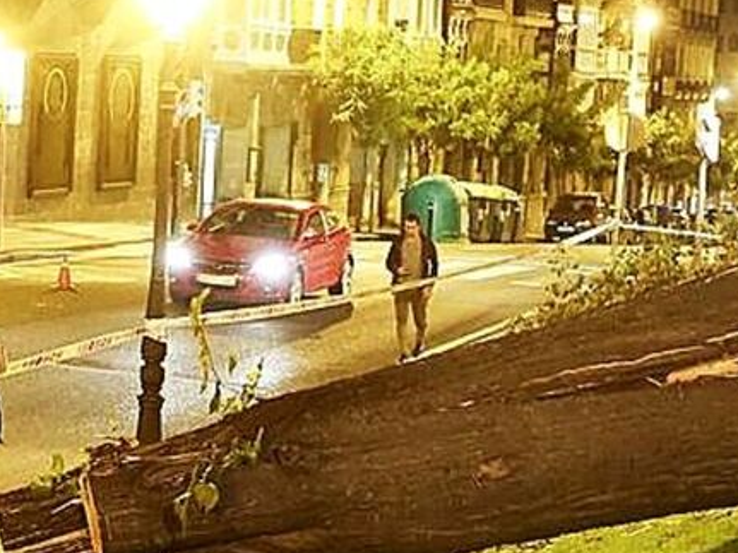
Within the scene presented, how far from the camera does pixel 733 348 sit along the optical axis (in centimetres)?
899

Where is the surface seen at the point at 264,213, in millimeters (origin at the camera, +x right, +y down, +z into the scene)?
(-1261, -765, 27871)

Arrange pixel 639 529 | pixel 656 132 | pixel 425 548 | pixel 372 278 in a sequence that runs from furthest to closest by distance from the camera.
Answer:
pixel 656 132
pixel 372 278
pixel 639 529
pixel 425 548

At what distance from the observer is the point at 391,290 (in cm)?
2048

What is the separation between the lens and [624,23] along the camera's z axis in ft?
261

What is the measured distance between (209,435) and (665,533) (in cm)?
245

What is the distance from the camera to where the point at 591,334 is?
29.4 feet

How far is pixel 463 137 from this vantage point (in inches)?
2169

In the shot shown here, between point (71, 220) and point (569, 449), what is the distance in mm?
34717

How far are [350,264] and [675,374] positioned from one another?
21.4 meters

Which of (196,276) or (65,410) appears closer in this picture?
(65,410)

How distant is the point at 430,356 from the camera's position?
361 inches

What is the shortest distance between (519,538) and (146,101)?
125 ft

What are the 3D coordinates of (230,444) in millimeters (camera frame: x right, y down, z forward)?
(-498, 603, 8277)

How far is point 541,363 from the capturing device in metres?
8.78

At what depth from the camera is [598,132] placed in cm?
6576

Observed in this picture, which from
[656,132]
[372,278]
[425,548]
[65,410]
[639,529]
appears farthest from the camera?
[656,132]

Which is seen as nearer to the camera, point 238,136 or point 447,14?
point 238,136

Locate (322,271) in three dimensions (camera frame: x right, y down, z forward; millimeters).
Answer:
(-562, -62, 28051)

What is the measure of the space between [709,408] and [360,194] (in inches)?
1934

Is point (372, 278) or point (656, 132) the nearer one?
point (372, 278)

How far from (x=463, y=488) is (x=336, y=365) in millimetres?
14148

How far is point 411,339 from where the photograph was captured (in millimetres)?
24129
